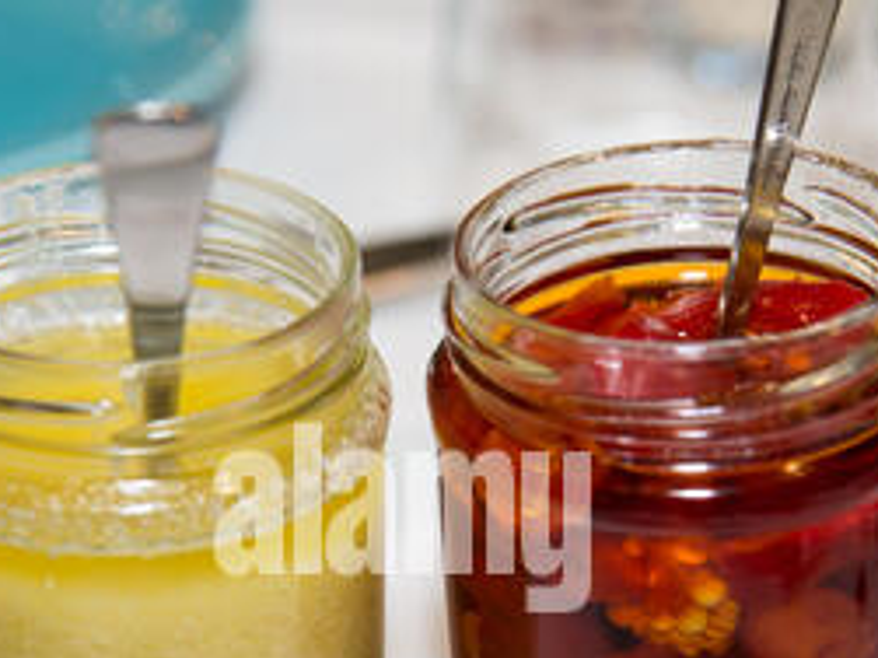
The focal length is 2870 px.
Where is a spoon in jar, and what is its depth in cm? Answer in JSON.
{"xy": [155, 232], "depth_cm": 36.8}
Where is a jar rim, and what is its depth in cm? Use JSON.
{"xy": [704, 348], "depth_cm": 36.9}
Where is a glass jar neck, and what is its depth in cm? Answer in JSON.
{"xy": [690, 372], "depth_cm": 37.2}
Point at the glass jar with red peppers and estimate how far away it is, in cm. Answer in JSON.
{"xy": [690, 526], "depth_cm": 37.5}
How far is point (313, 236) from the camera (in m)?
0.409
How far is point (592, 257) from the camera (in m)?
0.426
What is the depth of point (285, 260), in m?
0.418
